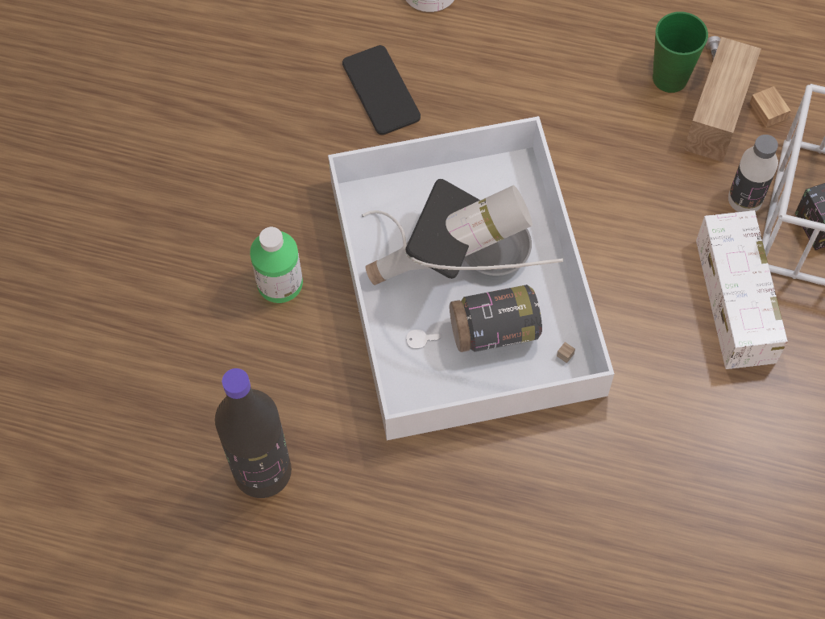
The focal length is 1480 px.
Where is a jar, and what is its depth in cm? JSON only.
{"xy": [495, 318], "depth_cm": 194.1}
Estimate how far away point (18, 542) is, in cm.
189.4
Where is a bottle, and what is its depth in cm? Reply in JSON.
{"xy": [252, 438], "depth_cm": 174.0}
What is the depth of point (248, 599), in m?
1.860
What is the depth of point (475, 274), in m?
2.050
